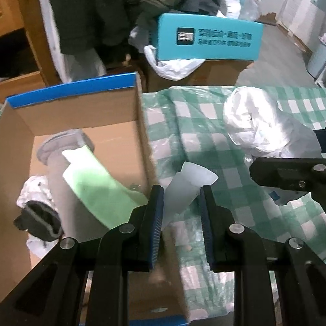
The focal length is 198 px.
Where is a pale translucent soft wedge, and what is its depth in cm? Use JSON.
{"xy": [189, 185], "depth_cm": 12.3}
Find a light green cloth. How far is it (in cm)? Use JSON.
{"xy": [99, 183], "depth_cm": 22.5}
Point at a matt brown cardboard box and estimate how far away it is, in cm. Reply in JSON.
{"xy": [104, 119], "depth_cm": 32.5}
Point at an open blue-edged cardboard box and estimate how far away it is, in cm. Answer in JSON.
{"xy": [74, 113], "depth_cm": 29.2}
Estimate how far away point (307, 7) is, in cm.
118.6
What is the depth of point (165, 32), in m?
0.473
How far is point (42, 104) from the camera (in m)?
0.255
